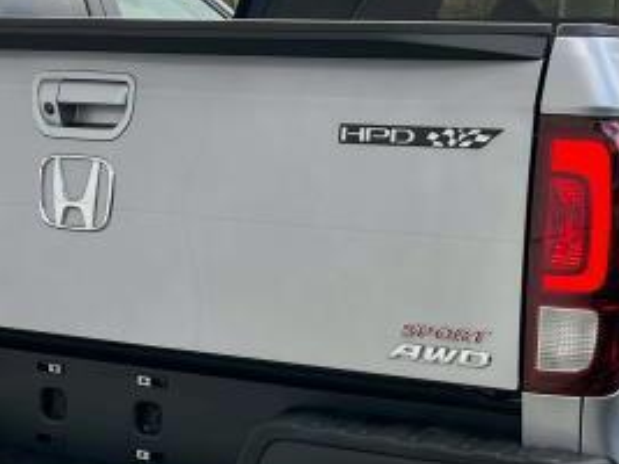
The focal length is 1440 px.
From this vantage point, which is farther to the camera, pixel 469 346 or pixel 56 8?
pixel 56 8

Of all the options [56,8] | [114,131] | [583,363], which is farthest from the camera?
[56,8]

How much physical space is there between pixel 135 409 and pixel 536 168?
93cm

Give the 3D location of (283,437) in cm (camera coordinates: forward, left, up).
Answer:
(239, 4, -34)

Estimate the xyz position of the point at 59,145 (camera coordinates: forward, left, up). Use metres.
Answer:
(2.74, 0.47, 0.16)

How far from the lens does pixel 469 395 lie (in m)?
2.35

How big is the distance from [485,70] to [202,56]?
0.55m

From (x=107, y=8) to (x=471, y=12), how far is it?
2759mm

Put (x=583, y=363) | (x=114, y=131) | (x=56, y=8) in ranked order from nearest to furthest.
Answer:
(x=583, y=363) < (x=114, y=131) < (x=56, y=8)

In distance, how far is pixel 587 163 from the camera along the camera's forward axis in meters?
2.24

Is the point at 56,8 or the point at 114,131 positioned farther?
the point at 56,8

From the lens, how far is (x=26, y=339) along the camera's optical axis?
9.34 feet

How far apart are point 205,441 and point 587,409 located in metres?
0.74

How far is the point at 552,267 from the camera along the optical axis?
7.40ft

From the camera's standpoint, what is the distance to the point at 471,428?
236cm

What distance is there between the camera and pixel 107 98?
2.68 m

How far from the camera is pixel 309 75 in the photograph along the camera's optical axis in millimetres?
2466

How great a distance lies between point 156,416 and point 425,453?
0.63 m

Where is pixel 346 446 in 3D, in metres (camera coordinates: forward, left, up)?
(2.34, -0.06, -0.35)

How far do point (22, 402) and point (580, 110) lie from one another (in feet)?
4.19

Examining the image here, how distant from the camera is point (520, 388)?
7.51 ft

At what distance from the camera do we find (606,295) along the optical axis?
7.35ft

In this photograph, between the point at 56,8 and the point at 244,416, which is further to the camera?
the point at 56,8
